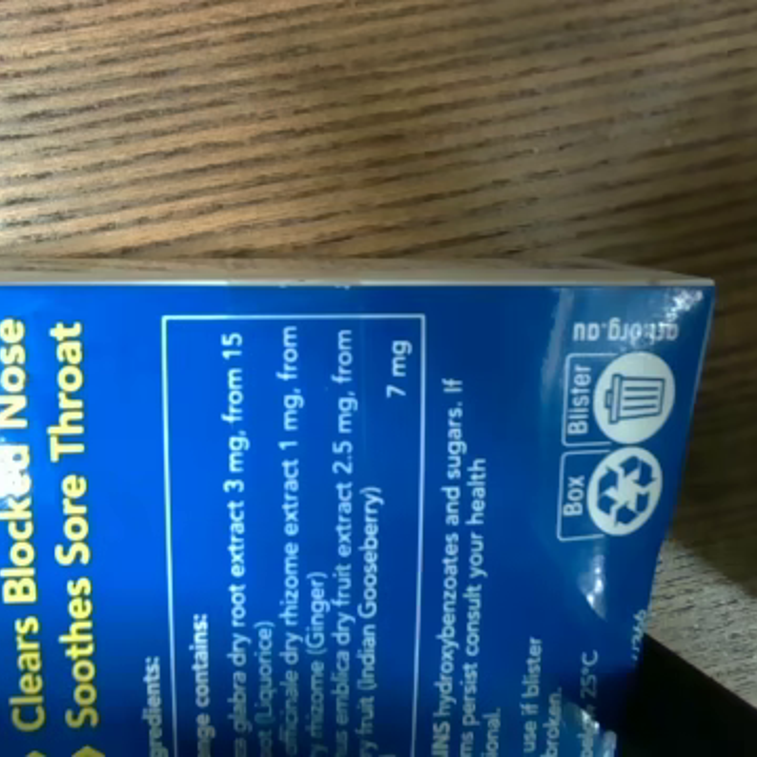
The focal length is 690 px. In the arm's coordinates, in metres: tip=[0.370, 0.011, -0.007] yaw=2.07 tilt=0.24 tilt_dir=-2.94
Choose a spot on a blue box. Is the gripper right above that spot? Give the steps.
Blue box: at (270, 497)
Where the gripper would land: (283, 600)
Error right in the picture: about -0.003 m
Error up in the picture: about 0.030 m
Picture right, in the arm's axes = (cos(yaw), sin(yaw)) = (cos(2.07), sin(2.07)) = (-0.479, 0.878)
Picture up, in the arm's axes = (-sin(yaw), cos(yaw)) = (-0.878, -0.479)
Move = error right * picture right + error up * picture up = -0.003 * (-0.479, 0.878) + 0.030 * (-0.878, -0.479) = (-0.025, -0.017) m
Target = tip + move = (0.370, 0.011) + (-0.025, -0.017) = (0.345, -0.006) m
Length of the move = sqrt((-0.025)^2 + (-0.017)^2) = 0.030 m
Lined up (within 0.02 m)? 0.030 >= 0.02, so no
